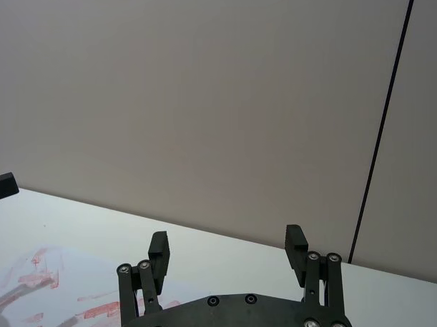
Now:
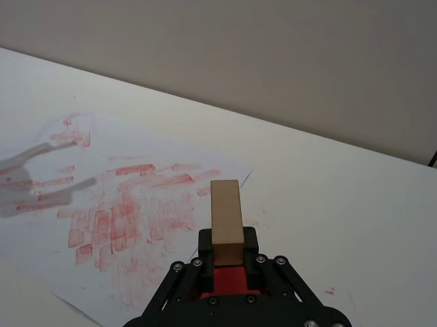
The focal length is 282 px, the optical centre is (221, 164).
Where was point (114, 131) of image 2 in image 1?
[82, 267]
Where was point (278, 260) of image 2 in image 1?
on the gripper
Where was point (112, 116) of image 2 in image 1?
[79, 250]
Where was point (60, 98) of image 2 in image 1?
[27, 233]
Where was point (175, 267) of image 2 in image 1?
on the gripper
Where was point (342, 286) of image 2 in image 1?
out of view
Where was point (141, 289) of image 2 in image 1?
out of view
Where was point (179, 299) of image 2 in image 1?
on the gripper
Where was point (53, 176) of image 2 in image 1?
out of view
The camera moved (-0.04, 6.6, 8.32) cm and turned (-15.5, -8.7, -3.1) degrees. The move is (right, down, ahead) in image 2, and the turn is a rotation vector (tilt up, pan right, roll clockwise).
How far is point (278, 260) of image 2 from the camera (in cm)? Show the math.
In image 1: it moves with the camera, so can't triangulate
Depth ≈ 14.6 cm
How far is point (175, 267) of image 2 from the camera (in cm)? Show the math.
In image 1: it moves with the camera, so can't triangulate
Depth ≈ 14.6 cm
